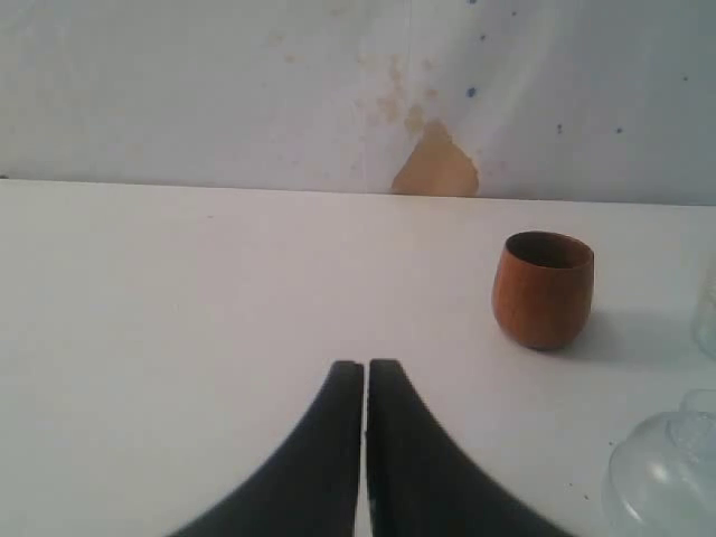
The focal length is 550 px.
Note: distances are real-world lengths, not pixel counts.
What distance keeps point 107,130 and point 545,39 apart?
1.851 ft

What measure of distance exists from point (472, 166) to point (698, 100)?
10.63 inches

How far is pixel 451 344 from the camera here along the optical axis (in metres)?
0.451

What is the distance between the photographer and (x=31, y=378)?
1.348 ft

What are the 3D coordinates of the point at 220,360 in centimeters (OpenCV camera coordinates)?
(-10.5, 9.1, 42.9)

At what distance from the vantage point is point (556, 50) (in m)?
0.649

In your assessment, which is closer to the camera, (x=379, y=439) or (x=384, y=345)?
(x=379, y=439)

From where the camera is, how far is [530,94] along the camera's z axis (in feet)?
2.212

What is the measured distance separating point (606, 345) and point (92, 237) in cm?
53.2

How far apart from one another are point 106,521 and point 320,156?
1.674 feet

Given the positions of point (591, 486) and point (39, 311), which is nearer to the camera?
point (591, 486)

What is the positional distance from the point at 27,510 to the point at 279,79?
0.526 metres

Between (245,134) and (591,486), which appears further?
(245,134)

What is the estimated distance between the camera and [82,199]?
2.357ft

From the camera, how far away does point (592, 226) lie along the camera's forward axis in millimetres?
661

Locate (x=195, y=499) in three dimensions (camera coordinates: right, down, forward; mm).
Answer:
(-93, 147, 319)

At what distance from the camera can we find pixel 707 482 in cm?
30.1

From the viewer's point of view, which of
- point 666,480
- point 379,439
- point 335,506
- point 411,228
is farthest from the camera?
point 411,228

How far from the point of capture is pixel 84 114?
0.731 m

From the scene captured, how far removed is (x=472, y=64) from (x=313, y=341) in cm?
40.4

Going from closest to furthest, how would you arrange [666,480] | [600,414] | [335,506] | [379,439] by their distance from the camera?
[335,506] → [379,439] → [666,480] → [600,414]

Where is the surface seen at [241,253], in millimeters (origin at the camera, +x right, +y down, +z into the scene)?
(-124, 10, 589)

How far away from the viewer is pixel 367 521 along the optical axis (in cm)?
29.1
